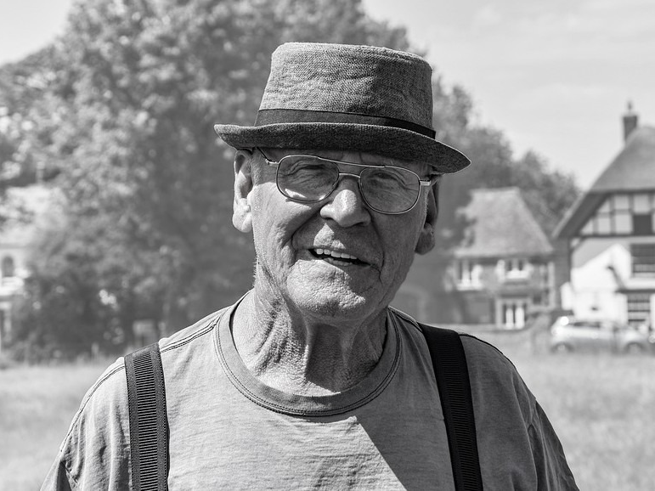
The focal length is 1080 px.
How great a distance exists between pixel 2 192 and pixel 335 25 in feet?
50.9

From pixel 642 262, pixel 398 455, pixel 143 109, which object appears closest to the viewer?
pixel 398 455

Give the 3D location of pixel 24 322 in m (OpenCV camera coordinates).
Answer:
(-11.34, 2.88, 40.53)

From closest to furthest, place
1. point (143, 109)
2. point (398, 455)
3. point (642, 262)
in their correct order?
point (398, 455) < point (143, 109) < point (642, 262)

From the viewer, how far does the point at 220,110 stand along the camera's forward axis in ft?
117

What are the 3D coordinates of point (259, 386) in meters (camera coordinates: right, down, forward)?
(-0.16, 0.32, 2.49)

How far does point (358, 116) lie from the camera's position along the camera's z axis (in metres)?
2.45

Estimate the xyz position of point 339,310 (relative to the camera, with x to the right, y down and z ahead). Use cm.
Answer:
(3, 15, 244)

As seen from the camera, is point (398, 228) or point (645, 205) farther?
point (645, 205)

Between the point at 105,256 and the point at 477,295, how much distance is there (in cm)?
2486

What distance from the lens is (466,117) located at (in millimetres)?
77762

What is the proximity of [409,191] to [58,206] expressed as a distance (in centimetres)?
3949

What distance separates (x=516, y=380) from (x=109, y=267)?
126 ft

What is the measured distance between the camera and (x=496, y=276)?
188 ft

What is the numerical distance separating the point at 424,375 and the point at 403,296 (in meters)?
53.9

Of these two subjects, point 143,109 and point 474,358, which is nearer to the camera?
point 474,358

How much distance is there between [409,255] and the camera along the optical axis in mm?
2571

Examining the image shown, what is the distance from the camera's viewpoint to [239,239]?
37.2 metres

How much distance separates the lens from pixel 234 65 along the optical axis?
3767cm

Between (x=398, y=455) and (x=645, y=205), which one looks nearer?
(x=398, y=455)

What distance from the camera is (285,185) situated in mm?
2506

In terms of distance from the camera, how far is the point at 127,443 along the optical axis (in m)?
2.44

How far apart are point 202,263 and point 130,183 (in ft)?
12.3
